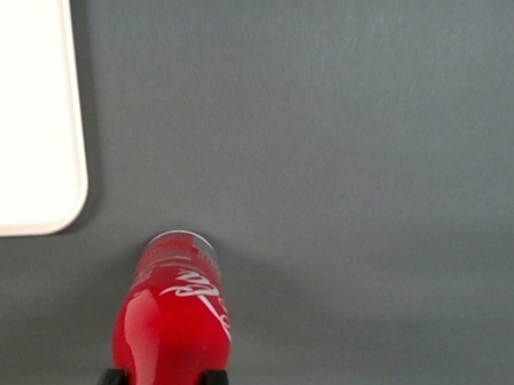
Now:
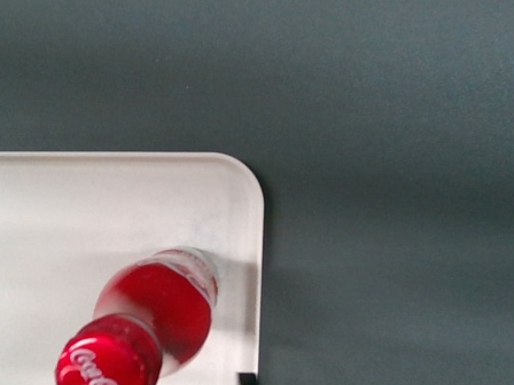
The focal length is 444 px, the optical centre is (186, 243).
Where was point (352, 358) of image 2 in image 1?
[182, 13]
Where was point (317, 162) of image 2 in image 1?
out of view
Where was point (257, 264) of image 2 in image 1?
out of view
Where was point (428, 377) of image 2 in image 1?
[267, 29]
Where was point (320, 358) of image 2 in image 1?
[147, 17]
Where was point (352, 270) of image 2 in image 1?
out of view
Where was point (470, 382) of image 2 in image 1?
[313, 30]
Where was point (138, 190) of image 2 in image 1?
out of view
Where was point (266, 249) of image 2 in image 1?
out of view
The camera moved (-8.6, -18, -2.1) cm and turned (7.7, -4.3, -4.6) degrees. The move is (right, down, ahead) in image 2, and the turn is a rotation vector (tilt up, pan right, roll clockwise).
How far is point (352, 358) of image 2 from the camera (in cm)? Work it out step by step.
Same point in image 1: (182, 13)
Lens distortion: small
Without the rotation = (182, 13) rotated by (-7.7, 4.3, 4.6) degrees = (230, 85)
Parallax in y = 85 − 358 = -273 px
Pixels from centre = 85 − 243 = -158 px
Depth = (focal length × move down − pixels from centre × move ahead) / parallax = (444 × (-18) − (-158) × (-2.1)) / (-273) = (-7992 − 331.8) / (-273) = -8323.8 / (-273) = 30.5 cm
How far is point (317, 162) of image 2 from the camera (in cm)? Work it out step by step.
Same point in image 1: out of view, so can't triangulate
Depth ≈ 29.2 cm
